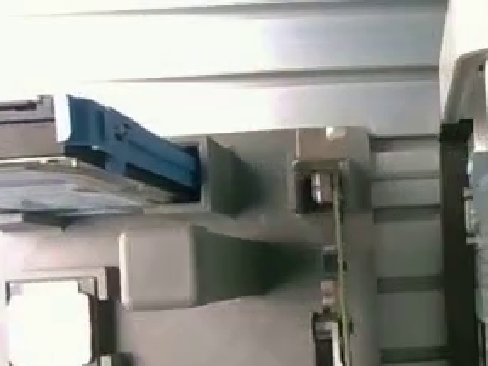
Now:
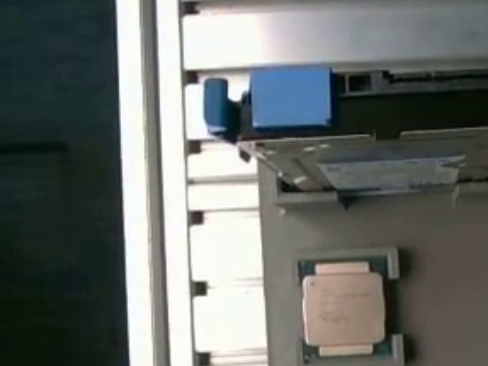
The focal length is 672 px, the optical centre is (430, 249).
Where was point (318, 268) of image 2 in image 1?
[25, 288]
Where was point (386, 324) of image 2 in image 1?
[94, 345]
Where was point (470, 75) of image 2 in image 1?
[8, 106]
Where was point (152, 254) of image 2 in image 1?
out of view
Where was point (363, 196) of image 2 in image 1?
[73, 216]
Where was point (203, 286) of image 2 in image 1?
out of view
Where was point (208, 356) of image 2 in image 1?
out of view
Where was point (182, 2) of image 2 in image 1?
out of view
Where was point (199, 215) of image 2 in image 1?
out of view
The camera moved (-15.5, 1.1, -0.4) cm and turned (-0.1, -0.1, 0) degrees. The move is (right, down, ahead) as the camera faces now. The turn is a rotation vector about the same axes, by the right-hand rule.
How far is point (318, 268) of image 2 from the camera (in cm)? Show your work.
In image 1: (25, 288)
Lens distortion: small
With the camera's turn undone = (25, 288) rotated by (0.1, 0.1, 0) degrees = (27, 287)
Parallax in x = 27 - 318 = -291 px
Pixels from centre = 27 - 430 = -403 px
Depth = (focal length * move right - pixels from centre * move ahead) / parallax = (672 * (-15.5) - (-403) * (-0.4)) / (-291) = (-10416 - 161.2) / (-291) = -10577.2 / (-291) = 36.3 cm
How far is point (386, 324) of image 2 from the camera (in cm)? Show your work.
In image 1: (94, 345)
Lens distortion: small
With the camera's turn undone = (94, 345) rotated by (0.1, 0.1, 0) degrees = (96, 344)
Parallax in x = 96 - 386 = -290 px
Pixels from centre = 96 - 430 = -334 px
Depth = (focal length * move right - pixels from centre * move ahead) / parallax = (672 * (-15.5) - (-334) * (-0.4)) / (-290) = (-10416 - 133.6) / (-290) = -10549.6 / (-290) = 36.4 cm
